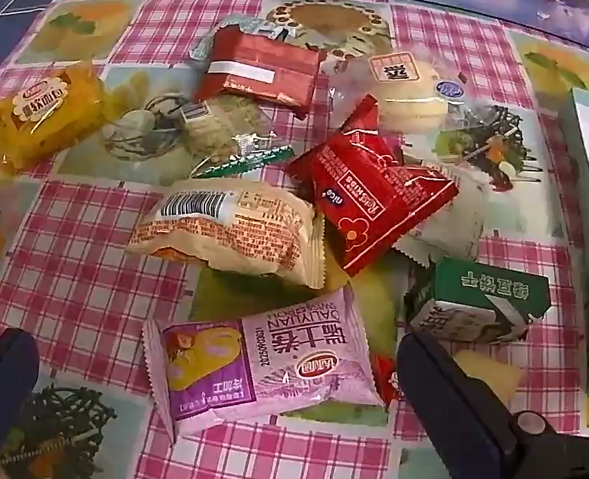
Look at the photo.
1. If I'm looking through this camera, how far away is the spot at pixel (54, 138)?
around 25.1 cm
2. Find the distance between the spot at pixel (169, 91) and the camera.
around 29.8 cm
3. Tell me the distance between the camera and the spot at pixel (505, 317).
around 18.2 cm
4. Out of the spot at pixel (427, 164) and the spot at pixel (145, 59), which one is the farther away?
the spot at pixel (145, 59)
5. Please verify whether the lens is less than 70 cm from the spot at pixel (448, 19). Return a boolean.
true
